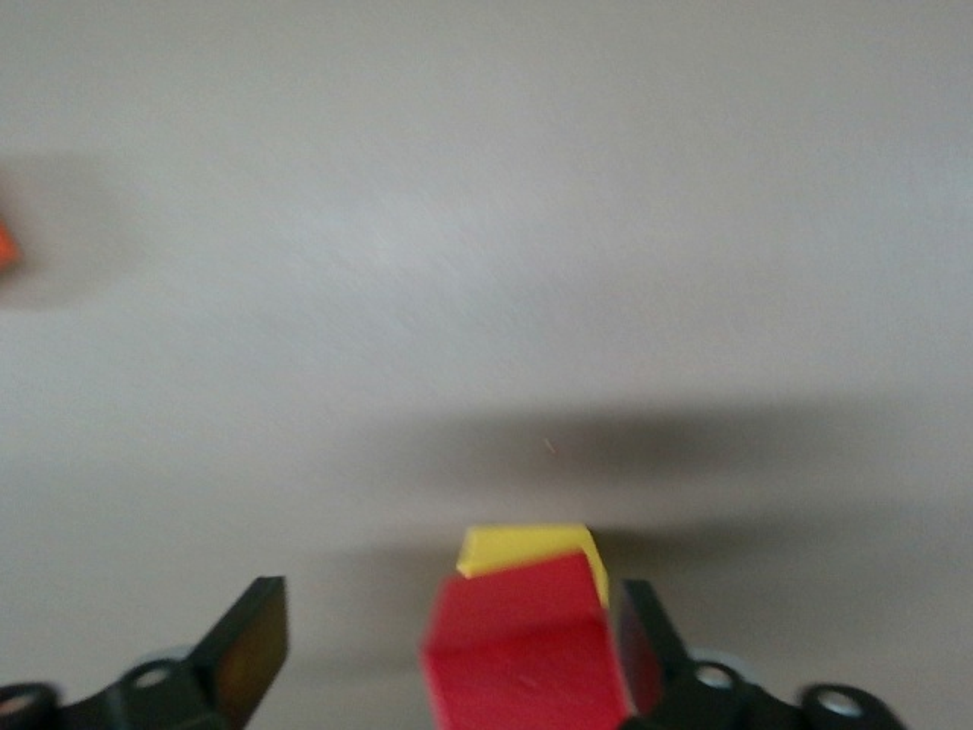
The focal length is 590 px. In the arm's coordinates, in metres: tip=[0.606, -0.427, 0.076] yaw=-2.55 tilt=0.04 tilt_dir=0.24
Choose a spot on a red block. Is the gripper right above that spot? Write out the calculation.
Red block: pixel (519, 654)
Going straight down, the gripper lands at: (474, 510)
Gap right in the picture ~ 0.018 m
Gap up in the picture ~ -0.025 m
Picture right, in the arm's axes = (cos(yaw), sin(yaw)) = (cos(-2.55), sin(-2.55)) = (-0.830, -0.558)
Picture up, in the arm's axes = (-sin(yaw), cos(yaw)) = (0.558, -0.830)
Move = gap right * picture right + gap up * picture up = 0.018 * (-0.830, -0.558) + (-0.025) * (0.558, -0.830) = (-0.029, 0.011) m
Target = tip + move = (0.606, -0.427) + (-0.029, 0.011) = (0.577, -0.416) m
Distance to move = sqrt((-0.029)**2 + 0.011**2) = 0.031 m
Lined up (within 0.02 m)? 0.031 >= 0.02, so no
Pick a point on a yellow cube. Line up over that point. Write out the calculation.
Yellow cube: pixel (491, 546)
Going straight down, the gripper lands at: (474, 510)
Gap right in the picture ~ 0.007 m
Gap up in the picture ~ -0.012 m
Picture right, in the arm's axes = (cos(yaw), sin(yaw)) = (cos(-2.55), sin(-2.55)) = (-0.830, -0.558)
Picture up, in the arm's axes = (-sin(yaw), cos(yaw)) = (0.558, -0.830)
Move = gap right * picture right + gap up * picture up = 0.007 * (-0.830, -0.558) + (-0.012) * (0.558, -0.830) = (-0.013, 0.006) m
Target = tip + move = (0.606, -0.427) + (-0.013, 0.006) = (0.593, -0.421) m
Distance to move = sqrt((-0.013)**2 + 0.006**2) = 0.014 m
Lined up to begin with (within 0.02 m)? 0.014 < 0.02, so yes
